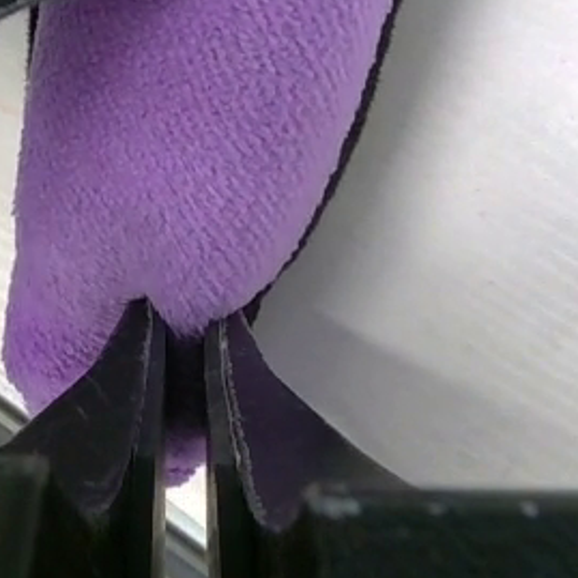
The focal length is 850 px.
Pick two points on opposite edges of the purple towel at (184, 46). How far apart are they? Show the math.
Physical size ≈ 5.0 cm
Opposite edges: (37, 36), (373, 59)
Size in the image = sqrt((373 - 37)^2 + (59 - 36)^2) = 337 px
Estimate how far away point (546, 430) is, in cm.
15.2
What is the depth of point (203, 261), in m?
0.121
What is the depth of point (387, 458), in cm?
16.5
